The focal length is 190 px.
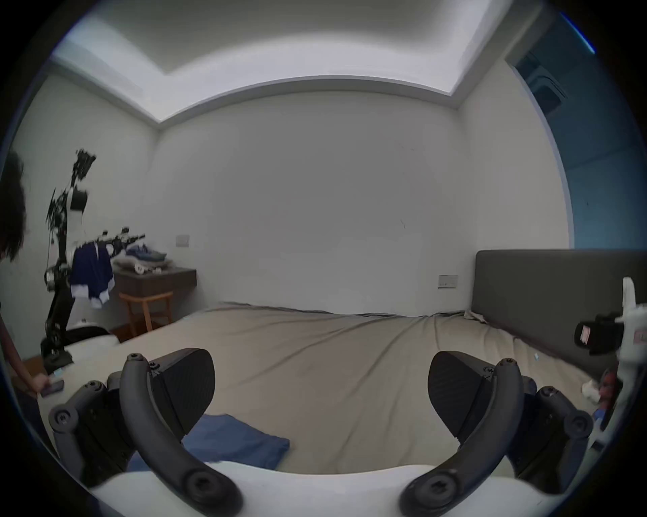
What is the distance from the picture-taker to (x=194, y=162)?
1368 mm

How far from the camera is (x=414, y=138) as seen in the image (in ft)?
3.966

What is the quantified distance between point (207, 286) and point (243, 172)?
98.2 centimetres

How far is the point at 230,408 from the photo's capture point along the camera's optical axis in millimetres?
373

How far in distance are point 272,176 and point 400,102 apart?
127.3 centimetres

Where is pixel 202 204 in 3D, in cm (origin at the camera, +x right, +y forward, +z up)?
(-103.6, 137.6, 46.4)

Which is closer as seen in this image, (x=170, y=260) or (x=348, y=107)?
(x=348, y=107)

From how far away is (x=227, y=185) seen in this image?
135.3 cm

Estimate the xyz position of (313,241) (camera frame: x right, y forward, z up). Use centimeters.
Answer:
(-7.2, 131.8, 12.6)

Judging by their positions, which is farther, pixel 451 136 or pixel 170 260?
pixel 170 260

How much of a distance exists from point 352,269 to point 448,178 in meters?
1.040

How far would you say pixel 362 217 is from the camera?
1284mm

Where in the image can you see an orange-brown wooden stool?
(149, 308)

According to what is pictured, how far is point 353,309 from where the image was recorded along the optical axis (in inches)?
51.72

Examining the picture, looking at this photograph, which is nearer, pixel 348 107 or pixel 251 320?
pixel 251 320

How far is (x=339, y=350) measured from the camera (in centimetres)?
77.7

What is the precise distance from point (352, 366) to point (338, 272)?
733mm

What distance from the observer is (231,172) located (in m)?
1.346
